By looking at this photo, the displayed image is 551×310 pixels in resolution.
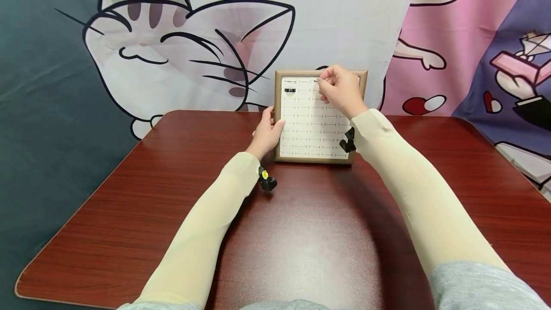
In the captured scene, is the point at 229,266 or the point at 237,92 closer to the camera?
the point at 229,266

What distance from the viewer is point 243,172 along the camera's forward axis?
14.74 inches

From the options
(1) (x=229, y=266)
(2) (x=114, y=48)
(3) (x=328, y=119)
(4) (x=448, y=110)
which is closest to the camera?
(1) (x=229, y=266)

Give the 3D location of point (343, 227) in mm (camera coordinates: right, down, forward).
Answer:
(131, 155, 394)

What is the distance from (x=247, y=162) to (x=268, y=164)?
0.485 ft

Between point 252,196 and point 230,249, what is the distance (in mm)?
125

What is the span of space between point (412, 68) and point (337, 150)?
1.113 ft

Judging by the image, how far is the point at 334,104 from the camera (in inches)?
14.98

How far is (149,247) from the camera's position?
381 millimetres

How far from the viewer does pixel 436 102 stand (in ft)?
2.038

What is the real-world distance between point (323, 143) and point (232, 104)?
0.367m

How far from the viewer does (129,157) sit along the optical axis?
0.557 m

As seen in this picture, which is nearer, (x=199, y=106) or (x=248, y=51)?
(x=248, y=51)

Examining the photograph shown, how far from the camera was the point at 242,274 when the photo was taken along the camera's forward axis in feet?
1.120

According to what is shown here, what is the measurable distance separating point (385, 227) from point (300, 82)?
0.378m

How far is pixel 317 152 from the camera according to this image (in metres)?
0.491

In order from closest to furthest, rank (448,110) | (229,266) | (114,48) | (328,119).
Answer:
(229,266) → (328,119) → (114,48) → (448,110)

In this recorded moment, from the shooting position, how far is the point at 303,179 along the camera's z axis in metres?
0.486

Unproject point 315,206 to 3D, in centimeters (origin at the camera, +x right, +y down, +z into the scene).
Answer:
(8.2, 12.1, 42.8)

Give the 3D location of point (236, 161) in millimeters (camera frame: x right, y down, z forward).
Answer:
(-77, 13, 383)

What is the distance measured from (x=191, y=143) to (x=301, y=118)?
0.350m

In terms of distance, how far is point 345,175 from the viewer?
49.0 centimetres

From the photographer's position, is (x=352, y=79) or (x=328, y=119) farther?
(x=328, y=119)
